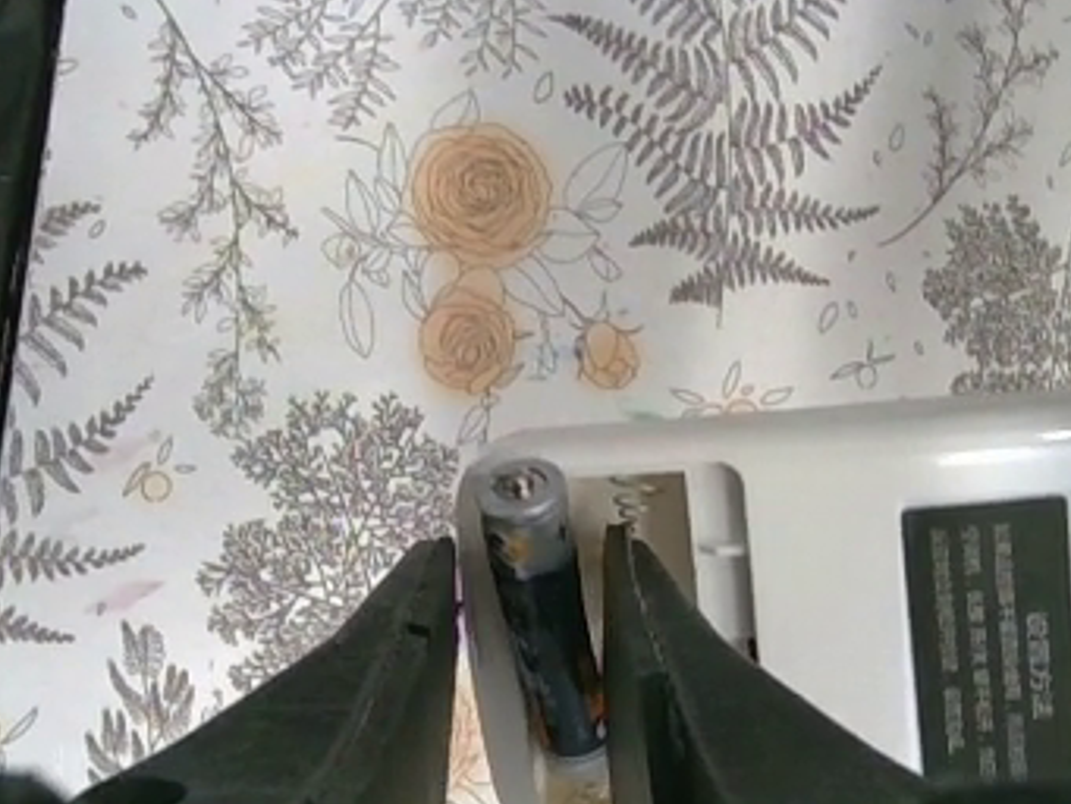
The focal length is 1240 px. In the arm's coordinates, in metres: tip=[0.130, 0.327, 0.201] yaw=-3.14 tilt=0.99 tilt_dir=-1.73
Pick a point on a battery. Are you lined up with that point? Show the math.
Battery: pixel (522, 494)
Where the gripper would land if it went straight down: (529, 564)
Gap right in the image ~ -0.004 m
Gap up in the image ~ 0.008 m
Image right, in the arm's axes = (cos(yaw), sin(yaw)) = (cos(-3.14), sin(-3.14)) = (-1.000, -0.002)
Image up, in the arm's axes = (-sin(yaw), cos(yaw)) = (0.002, -1.000)
Move = gap right * image right + gap up * image up = -0.004 * (-1.000, -0.002) + 0.008 * (0.002, -1.000) = (0.004, -0.008) m
Target = tip + move = (0.130, 0.327) + (0.004, -0.008) = (0.134, 0.319) m
Distance to move = sqrt(0.004**2 + (-0.008)**2) = 0.009 m
Lined up (within 0.02 m)? 0.009 < 0.02, so yes
